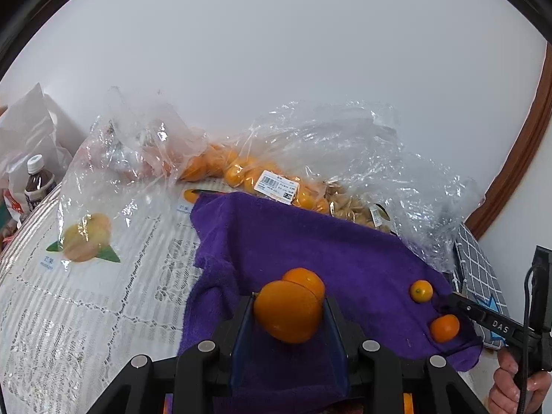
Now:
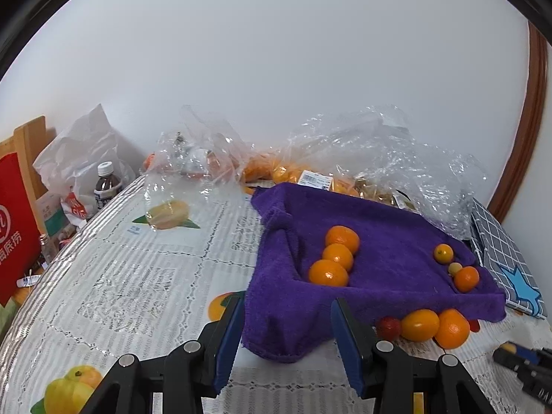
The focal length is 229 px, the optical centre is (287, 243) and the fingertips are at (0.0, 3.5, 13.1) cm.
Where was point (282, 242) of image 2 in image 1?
[215, 310]
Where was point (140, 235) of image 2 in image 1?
[53, 272]
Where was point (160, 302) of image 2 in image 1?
[75, 382]
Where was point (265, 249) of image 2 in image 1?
[193, 319]
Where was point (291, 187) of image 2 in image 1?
[244, 199]
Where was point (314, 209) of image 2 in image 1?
[270, 231]
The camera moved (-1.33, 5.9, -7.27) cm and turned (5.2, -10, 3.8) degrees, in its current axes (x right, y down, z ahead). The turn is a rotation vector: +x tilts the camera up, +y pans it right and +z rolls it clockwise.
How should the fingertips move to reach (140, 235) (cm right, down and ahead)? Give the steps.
Match in image 1: (53, 272)
Lens distortion: too large to triangulate
Estimated depth ≈ 21.9 cm
Right of the camera ≈ -16.6 cm
Down from the camera ≈ -0.9 cm
From the fingertips = (right, down, depth) - fingertips = (-16.6, -0.9, 21.9) - (0.0, 3.5, 13.1) = (-16.6, -4.4, 8.8) cm
Between the fingers? no
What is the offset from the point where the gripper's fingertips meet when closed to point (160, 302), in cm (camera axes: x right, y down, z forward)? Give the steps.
Match in image 1: (75, 382)
Lens distortion: too large to triangulate
Estimated depth ≈ 16.2 cm
Right of the camera ≈ -10.5 cm
Down from the camera ≈ 4.8 cm
From the fingertips = (right, down, depth) - fingertips = (-10.5, 4.8, 16.2) - (0.0, 3.5, 13.1) = (-10.5, 1.3, 3.1) cm
Between the fingers? no
